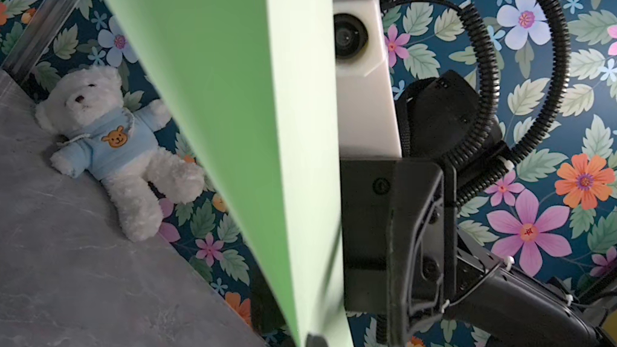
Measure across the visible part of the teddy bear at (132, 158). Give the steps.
Actual size ~ 28.8 cm
Edges: (55, 85), (179, 202)
Size in the image = sqrt((179 - 55)**2 + (202 - 85)**2) = 170 px
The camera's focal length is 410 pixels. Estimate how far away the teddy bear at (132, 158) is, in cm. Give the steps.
Distance from the camera = focal length * actual size / size in the image = 410 * 28.8 / 170 = 69.5 cm
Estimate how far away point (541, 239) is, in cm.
68.8
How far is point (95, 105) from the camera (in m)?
0.697
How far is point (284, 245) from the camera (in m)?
0.082
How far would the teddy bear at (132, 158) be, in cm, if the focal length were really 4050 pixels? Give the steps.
Distance from the camera = focal length * actual size / size in the image = 4050 * 28.8 / 170 = 686.1 cm
